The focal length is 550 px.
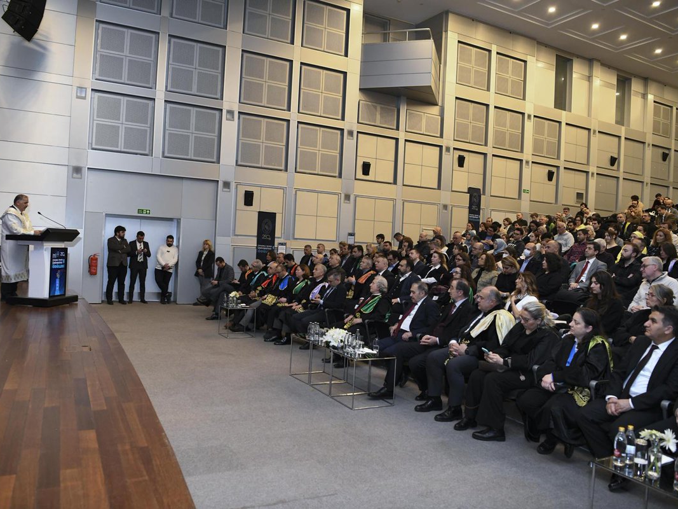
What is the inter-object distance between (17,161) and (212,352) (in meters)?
7.12

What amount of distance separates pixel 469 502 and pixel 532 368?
1.44 meters

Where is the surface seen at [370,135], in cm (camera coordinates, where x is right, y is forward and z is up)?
(83, 1462, 319)

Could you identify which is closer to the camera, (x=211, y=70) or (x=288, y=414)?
(x=288, y=414)

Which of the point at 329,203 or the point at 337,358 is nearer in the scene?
the point at 337,358

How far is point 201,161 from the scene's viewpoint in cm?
1274

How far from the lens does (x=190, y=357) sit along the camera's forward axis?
6.65m

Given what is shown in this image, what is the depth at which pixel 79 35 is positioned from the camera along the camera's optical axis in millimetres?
11505

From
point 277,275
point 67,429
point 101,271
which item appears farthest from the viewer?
point 101,271

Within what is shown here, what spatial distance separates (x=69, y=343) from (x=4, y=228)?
3.05m

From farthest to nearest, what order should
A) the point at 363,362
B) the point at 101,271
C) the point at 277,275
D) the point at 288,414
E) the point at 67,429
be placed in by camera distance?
the point at 101,271 > the point at 277,275 > the point at 363,362 > the point at 288,414 > the point at 67,429

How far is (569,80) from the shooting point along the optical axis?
59.1 ft

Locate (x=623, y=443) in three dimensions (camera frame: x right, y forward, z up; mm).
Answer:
(1578, 3057, -1051)

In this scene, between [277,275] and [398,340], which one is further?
[277,275]

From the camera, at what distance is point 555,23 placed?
1584cm

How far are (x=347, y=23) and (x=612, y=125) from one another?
33.7 feet

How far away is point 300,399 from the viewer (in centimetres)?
509

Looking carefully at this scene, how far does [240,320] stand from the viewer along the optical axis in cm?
899

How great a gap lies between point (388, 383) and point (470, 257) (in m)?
5.46

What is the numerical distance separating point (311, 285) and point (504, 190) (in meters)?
10.2

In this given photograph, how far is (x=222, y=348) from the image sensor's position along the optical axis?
7.33 meters

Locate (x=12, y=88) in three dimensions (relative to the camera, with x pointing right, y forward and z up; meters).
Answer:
(-6.63, 11.00, 3.36)

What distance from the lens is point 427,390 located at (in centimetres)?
511
